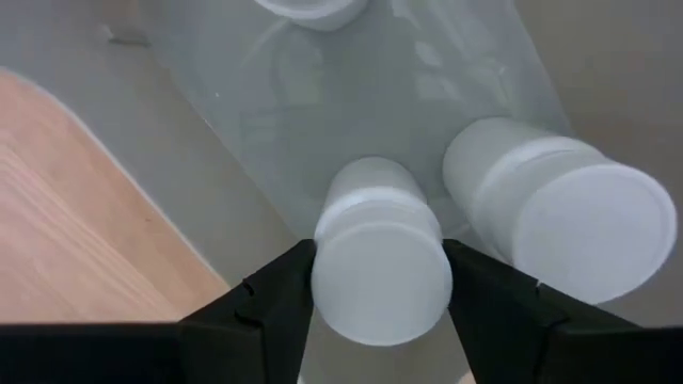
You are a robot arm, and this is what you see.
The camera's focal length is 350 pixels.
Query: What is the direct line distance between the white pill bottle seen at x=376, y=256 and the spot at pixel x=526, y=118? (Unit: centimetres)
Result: Roughly 9.8 cm in a straight line.
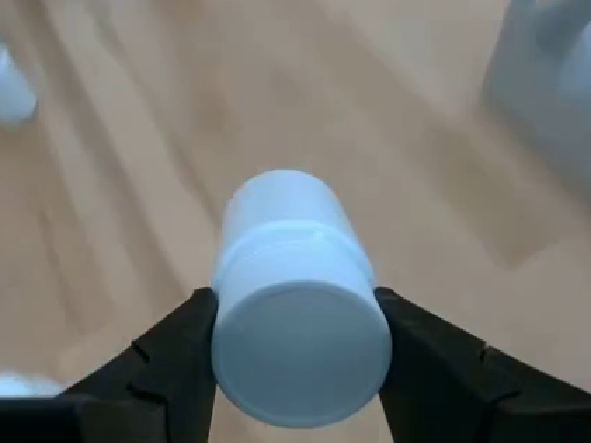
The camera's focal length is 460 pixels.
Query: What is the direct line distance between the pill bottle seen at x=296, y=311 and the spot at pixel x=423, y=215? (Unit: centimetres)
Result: Roughly 25.8 cm in a straight line.
